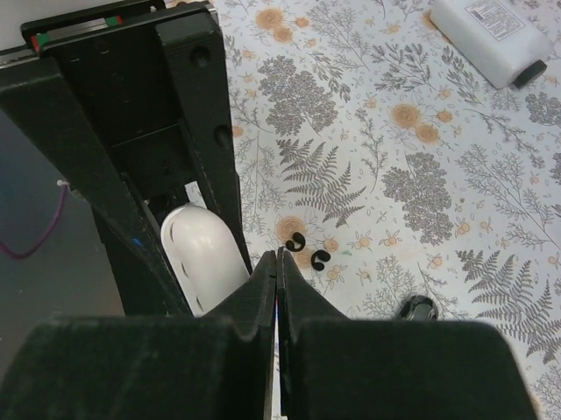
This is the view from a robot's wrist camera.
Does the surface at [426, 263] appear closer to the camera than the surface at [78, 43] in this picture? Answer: Nope
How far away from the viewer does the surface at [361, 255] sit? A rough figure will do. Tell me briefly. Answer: The camera is separated from the surface at [361, 255] by 45 centimetres.
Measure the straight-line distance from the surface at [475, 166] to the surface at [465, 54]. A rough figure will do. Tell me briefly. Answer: Between the surface at [475, 166] and the surface at [465, 54], the distance is 18 centimetres.
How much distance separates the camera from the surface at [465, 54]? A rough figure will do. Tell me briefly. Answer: The surface at [465, 54] has a depth from the camera of 51 centimetres.
